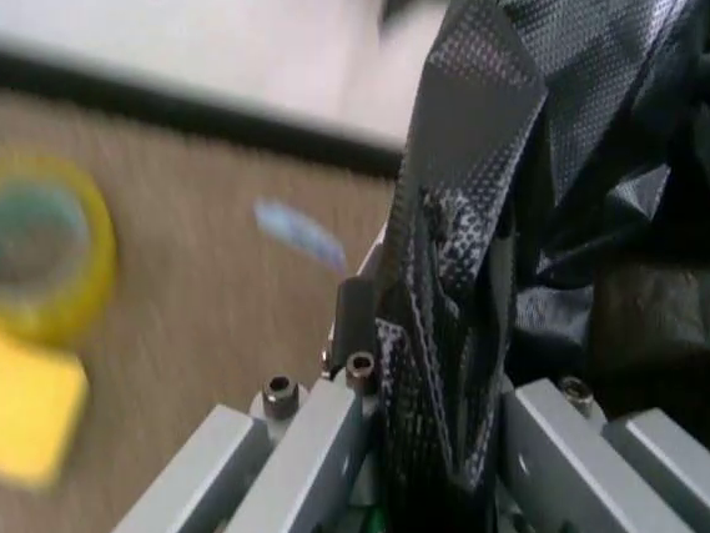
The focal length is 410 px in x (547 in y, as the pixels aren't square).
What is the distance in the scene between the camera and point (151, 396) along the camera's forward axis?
1.169ft

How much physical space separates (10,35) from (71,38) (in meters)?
0.05

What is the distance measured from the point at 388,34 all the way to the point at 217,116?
19.6 centimetres

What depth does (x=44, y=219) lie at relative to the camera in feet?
1.16

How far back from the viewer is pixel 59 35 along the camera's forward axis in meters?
0.36

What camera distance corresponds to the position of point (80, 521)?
30.8 cm

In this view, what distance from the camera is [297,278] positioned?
44.6 centimetres

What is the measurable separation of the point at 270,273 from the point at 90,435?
190 mm

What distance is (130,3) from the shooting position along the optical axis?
350 millimetres

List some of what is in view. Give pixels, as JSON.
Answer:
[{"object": "garbage bag", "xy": [466, 281]}]

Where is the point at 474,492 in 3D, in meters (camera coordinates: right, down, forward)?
(0.025, 0.035, 0.083)

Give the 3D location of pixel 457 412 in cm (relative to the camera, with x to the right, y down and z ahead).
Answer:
(2.1, 2.3, 8.3)

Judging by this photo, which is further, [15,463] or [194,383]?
[194,383]

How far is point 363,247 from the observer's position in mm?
492

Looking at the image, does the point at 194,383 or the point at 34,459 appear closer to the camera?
the point at 34,459

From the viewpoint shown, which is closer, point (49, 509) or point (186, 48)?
point (49, 509)

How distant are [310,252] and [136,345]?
18.5 centimetres

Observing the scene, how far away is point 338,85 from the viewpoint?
432 millimetres
